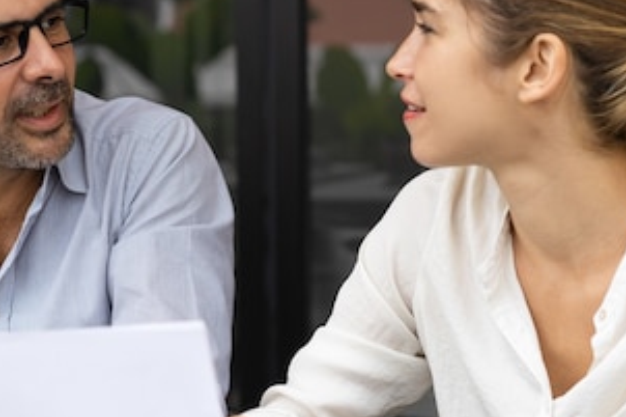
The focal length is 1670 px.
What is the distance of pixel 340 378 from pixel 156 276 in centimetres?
39

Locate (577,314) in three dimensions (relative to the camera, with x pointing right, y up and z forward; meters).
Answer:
(0.32, -0.13, 2.02)

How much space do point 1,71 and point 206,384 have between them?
1111mm

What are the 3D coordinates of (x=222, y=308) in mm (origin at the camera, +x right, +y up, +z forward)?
(-131, -145, 2418)

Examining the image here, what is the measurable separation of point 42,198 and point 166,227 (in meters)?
0.19

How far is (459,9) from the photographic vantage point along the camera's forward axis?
6.34 ft

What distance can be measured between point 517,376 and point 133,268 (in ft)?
2.04

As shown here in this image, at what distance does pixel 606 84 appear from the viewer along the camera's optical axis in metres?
1.93

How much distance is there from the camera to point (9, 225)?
8.26 ft

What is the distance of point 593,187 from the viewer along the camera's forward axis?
1.98m

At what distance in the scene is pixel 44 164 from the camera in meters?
2.39

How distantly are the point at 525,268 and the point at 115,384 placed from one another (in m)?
0.79

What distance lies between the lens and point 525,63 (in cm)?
192

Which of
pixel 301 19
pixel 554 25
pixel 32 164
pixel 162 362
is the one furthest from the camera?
pixel 301 19

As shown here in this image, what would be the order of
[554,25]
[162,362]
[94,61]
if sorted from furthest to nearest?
[94,61], [554,25], [162,362]

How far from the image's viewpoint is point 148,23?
5.03m

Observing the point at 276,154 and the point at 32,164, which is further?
the point at 276,154

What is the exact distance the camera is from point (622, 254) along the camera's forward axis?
6.55 feet

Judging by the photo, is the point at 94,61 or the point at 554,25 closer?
the point at 554,25

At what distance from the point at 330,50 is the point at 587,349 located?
9.59 feet

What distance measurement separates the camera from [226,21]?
4.97 m

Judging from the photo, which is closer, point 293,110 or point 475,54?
point 475,54

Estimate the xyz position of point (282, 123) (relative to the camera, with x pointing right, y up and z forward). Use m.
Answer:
(-0.06, 0.17, 3.40)
